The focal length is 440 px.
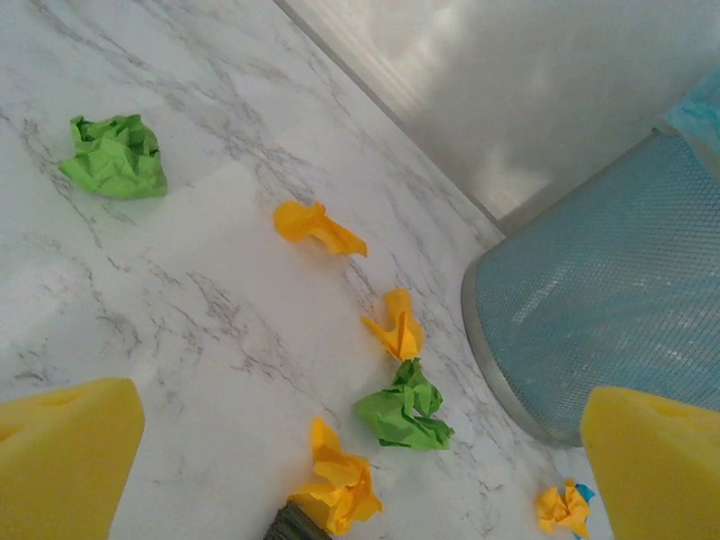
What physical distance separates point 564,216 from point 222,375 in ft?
0.978

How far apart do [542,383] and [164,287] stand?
0.970 ft

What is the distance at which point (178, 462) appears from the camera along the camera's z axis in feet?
0.697

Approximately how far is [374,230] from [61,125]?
9.41 inches

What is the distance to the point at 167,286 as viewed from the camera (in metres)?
0.251

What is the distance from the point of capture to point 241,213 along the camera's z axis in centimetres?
30.9

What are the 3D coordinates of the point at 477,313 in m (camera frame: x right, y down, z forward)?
(0.109, 0.041, 0.402)

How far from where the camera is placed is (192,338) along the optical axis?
246 millimetres

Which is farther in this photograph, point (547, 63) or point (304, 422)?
point (547, 63)

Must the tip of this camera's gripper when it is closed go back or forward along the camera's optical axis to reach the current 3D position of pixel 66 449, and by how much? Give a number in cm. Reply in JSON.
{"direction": "back", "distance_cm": 2.1}

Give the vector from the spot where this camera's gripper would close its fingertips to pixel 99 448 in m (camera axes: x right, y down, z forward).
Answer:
(-0.051, 0.005, -0.012)

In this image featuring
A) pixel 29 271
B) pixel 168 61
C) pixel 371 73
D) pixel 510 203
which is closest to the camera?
pixel 29 271

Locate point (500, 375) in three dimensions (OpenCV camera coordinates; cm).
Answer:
(12.3, 9.3, 38.3)

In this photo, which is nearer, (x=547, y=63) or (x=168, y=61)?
(x=168, y=61)

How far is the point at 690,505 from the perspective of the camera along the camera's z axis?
6.7cm

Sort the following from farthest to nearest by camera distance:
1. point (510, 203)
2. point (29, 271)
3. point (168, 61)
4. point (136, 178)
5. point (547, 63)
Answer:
1. point (510, 203)
2. point (547, 63)
3. point (168, 61)
4. point (136, 178)
5. point (29, 271)

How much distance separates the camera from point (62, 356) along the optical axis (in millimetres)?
203

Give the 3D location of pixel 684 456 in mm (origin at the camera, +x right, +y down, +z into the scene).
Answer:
(51, 29, 68)

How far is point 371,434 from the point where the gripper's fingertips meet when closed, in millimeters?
212

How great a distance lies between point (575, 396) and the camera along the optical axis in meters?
0.350

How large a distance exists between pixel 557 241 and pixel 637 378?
11.8 cm

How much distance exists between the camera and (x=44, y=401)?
0.266ft

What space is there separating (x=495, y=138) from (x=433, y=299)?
9.05 inches

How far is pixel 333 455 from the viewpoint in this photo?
0.260 m

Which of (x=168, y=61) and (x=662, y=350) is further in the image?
(x=168, y=61)

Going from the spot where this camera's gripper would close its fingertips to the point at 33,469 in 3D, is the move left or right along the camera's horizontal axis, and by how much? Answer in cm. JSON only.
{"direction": "left", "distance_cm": 5.1}

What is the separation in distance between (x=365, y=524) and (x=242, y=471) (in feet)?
0.274
